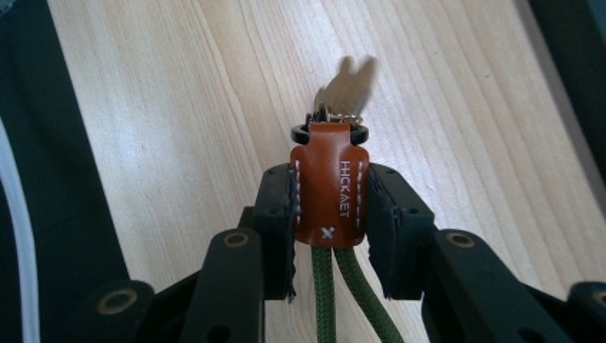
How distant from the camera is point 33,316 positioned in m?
0.179

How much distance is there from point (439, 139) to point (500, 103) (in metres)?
0.040

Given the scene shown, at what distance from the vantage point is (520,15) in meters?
0.176

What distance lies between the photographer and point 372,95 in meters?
0.175

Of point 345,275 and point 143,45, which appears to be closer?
point 345,275

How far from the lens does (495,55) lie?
0.175m

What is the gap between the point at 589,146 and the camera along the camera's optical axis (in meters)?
0.169

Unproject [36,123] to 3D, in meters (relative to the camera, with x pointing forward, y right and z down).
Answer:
(0.181, -0.156, -0.028)

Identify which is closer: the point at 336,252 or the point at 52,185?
the point at 336,252

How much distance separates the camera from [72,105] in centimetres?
18.1

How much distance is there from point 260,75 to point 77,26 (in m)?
0.115

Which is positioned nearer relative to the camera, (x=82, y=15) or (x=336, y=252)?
(x=336, y=252)

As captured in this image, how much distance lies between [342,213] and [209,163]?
110 millimetres

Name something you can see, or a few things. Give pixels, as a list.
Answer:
- green cord (325, 293)

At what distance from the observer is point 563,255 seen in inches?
6.50

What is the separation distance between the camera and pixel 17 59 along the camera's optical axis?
0.605 feet

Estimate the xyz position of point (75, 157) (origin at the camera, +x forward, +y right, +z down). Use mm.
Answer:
(179, -132, -8)

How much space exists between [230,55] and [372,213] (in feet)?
0.453
